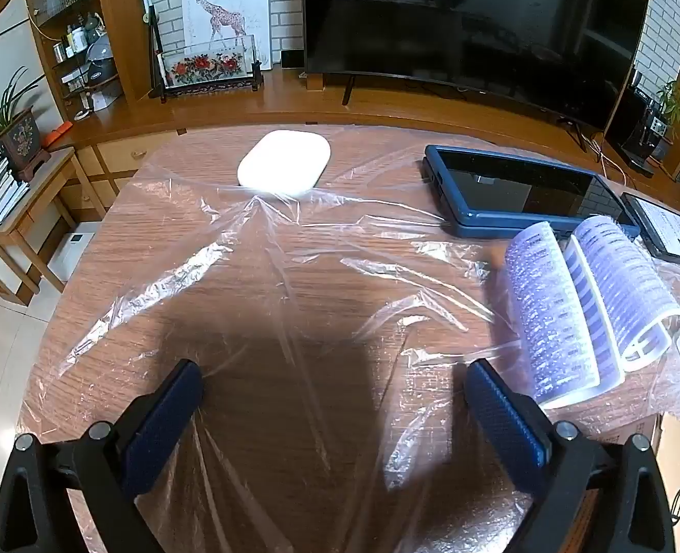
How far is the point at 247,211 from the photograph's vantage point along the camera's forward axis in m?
0.16

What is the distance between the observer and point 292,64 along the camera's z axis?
1.14 m

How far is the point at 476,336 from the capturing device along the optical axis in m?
0.12

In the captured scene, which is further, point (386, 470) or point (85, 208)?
point (85, 208)

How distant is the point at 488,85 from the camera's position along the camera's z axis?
85.9 cm

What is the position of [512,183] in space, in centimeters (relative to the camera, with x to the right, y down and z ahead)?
(9.9, -5.3, 15.6)

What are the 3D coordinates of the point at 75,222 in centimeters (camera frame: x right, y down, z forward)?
(-144.6, -30.2, 126.3)

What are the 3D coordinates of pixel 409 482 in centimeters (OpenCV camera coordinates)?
(2.4, 6.9, 8.8)

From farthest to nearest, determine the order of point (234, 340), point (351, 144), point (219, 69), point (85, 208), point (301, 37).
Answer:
point (85, 208)
point (301, 37)
point (219, 69)
point (351, 144)
point (234, 340)

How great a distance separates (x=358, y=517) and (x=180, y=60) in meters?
1.36

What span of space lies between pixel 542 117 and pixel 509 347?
135.2 cm

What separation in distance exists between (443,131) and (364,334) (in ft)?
3.08

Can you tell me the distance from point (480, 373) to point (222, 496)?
3.85 inches

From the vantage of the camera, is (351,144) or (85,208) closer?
(351,144)

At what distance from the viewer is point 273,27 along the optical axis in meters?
1.02

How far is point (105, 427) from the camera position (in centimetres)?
5.9

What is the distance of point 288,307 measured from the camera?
126 mm

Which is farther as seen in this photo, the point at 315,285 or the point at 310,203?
the point at 310,203

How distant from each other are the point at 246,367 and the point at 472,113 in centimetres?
110.7

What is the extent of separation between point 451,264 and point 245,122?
37.88 inches

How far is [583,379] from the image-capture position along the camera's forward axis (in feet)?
0.25

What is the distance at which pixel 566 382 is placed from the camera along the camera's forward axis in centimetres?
8.0

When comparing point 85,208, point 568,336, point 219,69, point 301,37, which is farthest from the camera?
point 85,208
